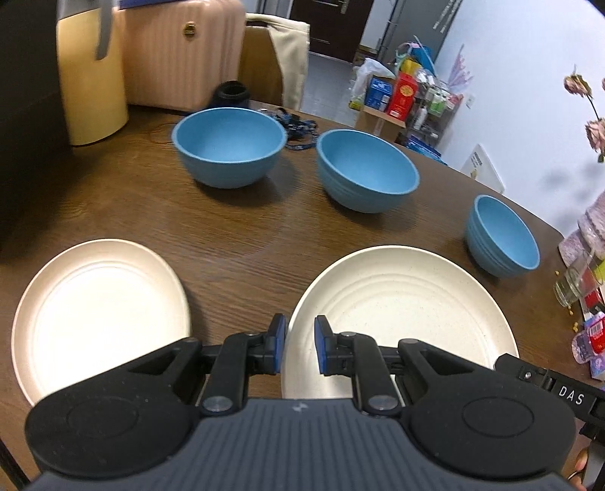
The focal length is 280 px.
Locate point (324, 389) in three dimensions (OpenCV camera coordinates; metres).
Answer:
(0.013, 0.084, 0.161)

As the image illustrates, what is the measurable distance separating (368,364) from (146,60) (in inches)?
22.93

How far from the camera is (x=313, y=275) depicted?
319mm

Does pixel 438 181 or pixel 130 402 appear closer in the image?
pixel 130 402

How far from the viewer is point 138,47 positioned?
1.149ft

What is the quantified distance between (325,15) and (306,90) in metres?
2.18

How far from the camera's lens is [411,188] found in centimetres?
34.2

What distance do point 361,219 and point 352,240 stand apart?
46 millimetres

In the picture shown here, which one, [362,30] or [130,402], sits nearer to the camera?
[130,402]

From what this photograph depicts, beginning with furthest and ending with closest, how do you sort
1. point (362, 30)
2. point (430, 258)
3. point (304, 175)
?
point (362, 30)
point (304, 175)
point (430, 258)

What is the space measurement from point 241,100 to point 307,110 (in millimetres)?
2101

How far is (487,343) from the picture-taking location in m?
0.19

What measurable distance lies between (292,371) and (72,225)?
34.4 centimetres

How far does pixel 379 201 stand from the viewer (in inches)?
13.32

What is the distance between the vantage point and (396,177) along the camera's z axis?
0.40 metres

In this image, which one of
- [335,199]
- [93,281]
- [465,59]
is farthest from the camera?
[465,59]

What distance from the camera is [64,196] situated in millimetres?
305

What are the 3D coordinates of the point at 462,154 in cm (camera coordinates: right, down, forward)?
(96.0, -60.1, 143.0)

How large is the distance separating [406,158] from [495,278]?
0.808 ft

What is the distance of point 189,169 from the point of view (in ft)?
1.07

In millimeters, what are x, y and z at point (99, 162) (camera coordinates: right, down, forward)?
(-335, -150, 358)

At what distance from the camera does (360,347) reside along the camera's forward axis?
0.10 metres

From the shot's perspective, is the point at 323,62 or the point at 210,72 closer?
the point at 210,72
